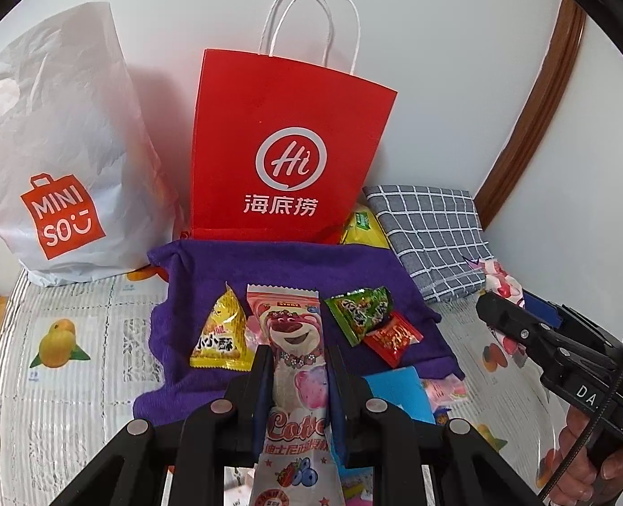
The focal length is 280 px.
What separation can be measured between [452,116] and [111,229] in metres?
0.596

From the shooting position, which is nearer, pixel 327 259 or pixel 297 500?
pixel 297 500

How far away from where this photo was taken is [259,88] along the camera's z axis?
0.241 metres

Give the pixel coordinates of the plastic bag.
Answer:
(53, 151)

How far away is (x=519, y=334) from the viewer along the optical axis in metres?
0.120

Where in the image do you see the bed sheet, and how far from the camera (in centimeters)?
(76, 331), 22.1 centimeters

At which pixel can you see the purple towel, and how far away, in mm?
(301, 263), 396 mm

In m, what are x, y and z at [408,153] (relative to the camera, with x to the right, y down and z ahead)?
(0.190, -0.197, 0.493)

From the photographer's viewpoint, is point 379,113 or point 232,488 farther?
point 379,113

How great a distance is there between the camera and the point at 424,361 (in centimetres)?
30.4

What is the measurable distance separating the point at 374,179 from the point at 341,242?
0.160m

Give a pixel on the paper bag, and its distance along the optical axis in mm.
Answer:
(287,151), 301 mm

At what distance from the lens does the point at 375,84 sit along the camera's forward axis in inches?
10.87

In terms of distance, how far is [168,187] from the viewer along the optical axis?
32.0 cm

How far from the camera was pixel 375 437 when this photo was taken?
0.216 feet

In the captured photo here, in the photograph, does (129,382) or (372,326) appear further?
(372,326)

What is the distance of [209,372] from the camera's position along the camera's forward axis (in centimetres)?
24.0

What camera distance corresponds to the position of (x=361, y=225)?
1.487 feet

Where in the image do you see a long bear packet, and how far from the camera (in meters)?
[296,403], 0.090 meters

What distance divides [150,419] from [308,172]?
314mm

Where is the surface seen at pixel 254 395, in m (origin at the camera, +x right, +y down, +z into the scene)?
(-0.018, 0.046, 0.079)

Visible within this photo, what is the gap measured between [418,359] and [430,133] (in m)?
0.413
